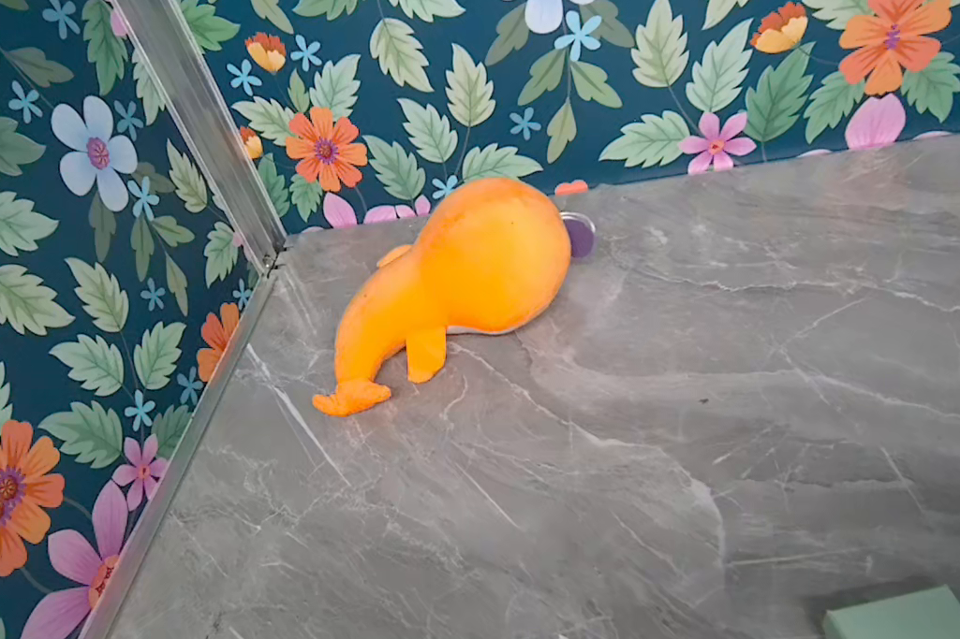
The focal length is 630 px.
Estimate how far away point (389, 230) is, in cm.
65.6
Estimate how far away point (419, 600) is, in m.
0.373
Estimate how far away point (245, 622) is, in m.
0.396
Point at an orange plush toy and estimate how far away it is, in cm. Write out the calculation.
Pixel: (479, 275)
Edge pixels: (326, 412), (551, 201)
Size in pixels = √((551 - 326)² + (412 - 201)²) = 308 px
Physical size ≈ 22.4 cm
Depth = focal length × physical size / size in pixels = 630 × 22.4 / 308 = 45.8 cm
